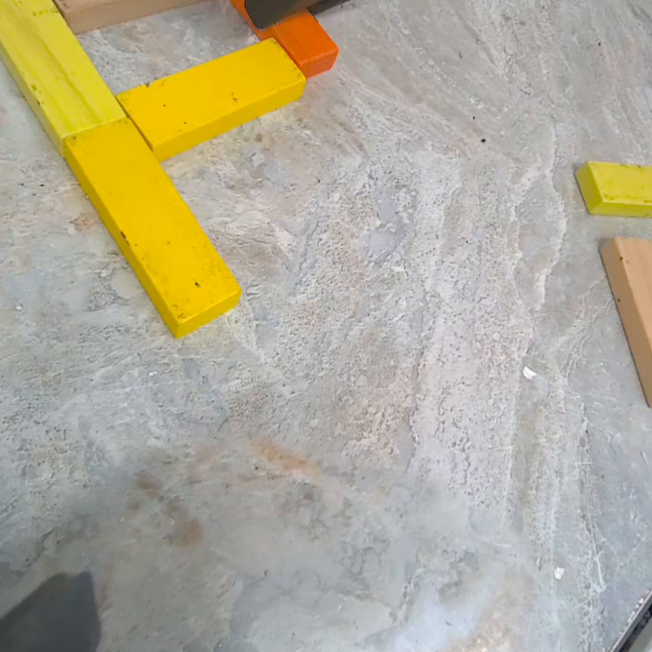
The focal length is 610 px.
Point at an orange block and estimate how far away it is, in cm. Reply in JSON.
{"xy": [300, 35], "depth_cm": 32.2}
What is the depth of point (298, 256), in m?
0.277
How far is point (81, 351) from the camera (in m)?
0.226
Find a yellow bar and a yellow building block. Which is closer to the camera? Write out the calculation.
Yellow bar: at (625, 190), depth ≈ 36.6 cm
Yellow building block: at (198, 103), depth ≈ 28.0 cm
Compare the depths: 28.0 < 36.6
Closer: yellow building block
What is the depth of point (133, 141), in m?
0.259
